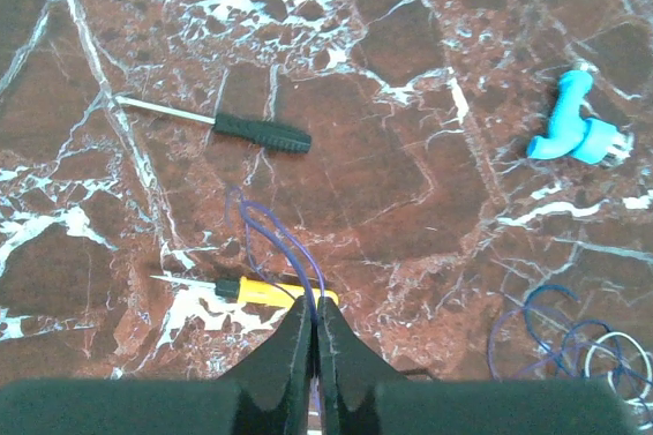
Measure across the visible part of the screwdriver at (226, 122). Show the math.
Real size ≈ 14.7 cm
Opposite edges: (116, 95), (310, 144)
Size in pixels = √((310 − 116)² + (144 − 95)²) = 200 px
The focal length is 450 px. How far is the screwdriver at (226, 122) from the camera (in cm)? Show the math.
Depth = focal length × real size / size in pixels = 450 × 14.7 / 200 = 33.1 cm
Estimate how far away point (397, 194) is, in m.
0.372
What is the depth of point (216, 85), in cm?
35.1
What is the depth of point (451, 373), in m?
0.356
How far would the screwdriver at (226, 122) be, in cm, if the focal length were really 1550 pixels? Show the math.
Depth = focal length × real size / size in pixels = 1550 × 14.7 / 200 = 113.9 cm
